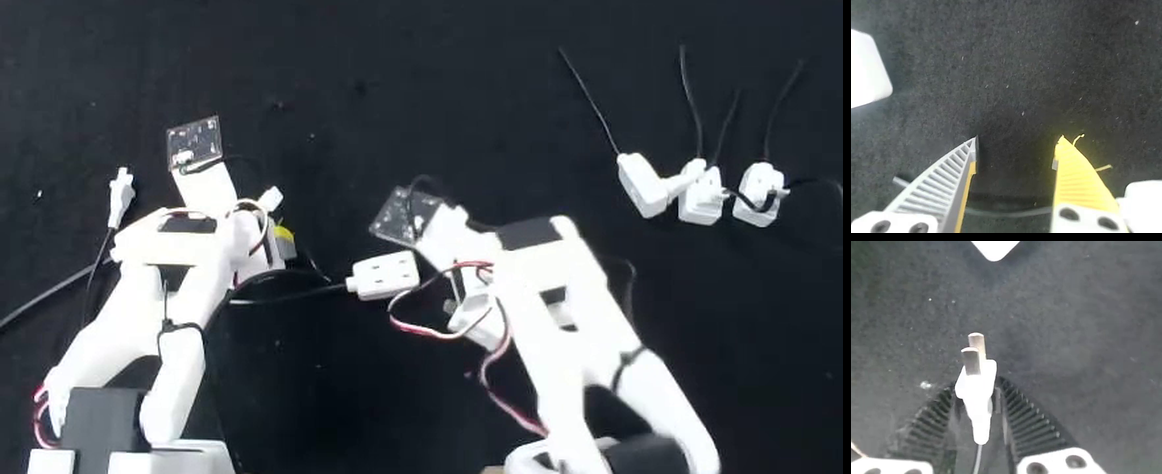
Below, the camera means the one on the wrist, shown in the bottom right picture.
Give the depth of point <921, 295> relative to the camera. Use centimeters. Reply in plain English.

In this image, the depth of point <921, 295> is roughly 11.8 centimeters.

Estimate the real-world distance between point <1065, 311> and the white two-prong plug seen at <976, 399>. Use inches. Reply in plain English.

The actual distance between point <1065, 311> and the white two-prong plug seen at <976, 399> is close to 2.4 inches.

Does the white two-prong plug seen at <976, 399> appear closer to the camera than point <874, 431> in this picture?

Yep

